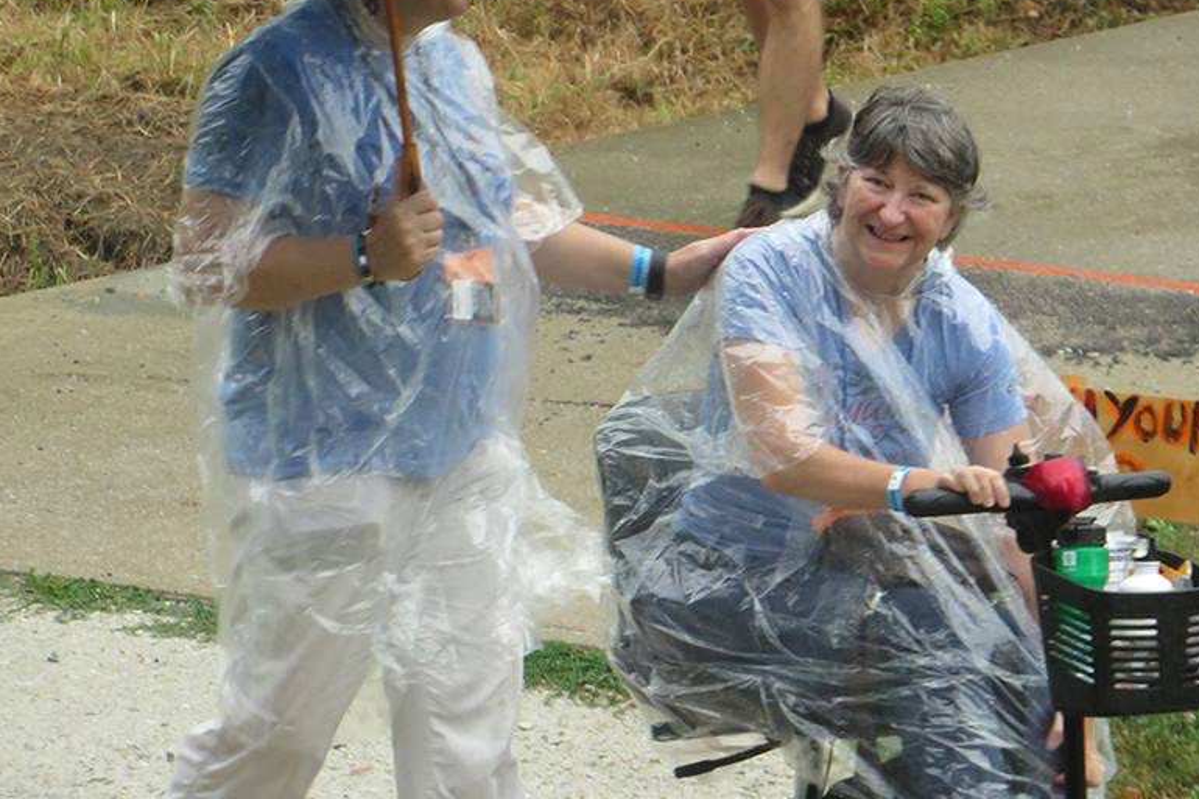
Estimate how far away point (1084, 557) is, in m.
5.637
